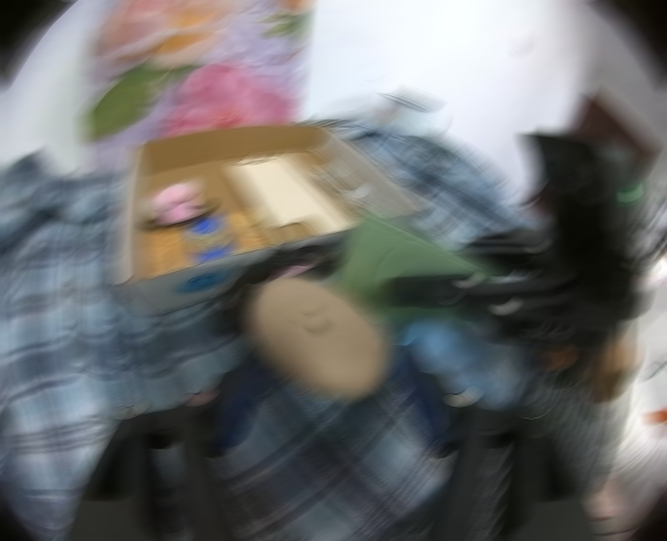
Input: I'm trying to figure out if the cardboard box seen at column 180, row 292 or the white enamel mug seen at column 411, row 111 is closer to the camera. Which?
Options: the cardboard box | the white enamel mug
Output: the cardboard box
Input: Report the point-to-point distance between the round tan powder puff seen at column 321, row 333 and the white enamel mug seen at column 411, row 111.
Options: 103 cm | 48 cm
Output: 48 cm
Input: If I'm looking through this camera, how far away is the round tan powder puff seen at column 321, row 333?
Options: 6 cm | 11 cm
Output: 11 cm
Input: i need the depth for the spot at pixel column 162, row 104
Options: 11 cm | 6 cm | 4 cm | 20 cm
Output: 20 cm
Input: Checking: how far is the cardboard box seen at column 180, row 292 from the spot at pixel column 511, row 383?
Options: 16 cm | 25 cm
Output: 25 cm
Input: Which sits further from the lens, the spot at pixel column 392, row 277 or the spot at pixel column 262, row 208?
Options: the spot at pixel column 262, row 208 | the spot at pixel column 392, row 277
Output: the spot at pixel column 262, row 208
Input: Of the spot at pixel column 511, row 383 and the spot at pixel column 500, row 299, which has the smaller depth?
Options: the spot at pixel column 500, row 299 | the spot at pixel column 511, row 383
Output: the spot at pixel column 500, row 299
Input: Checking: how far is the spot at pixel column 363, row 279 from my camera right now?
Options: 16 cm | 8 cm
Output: 16 cm
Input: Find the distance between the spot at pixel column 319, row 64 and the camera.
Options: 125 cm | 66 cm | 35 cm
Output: 35 cm
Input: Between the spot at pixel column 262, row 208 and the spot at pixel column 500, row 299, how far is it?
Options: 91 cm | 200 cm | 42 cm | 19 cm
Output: 19 cm
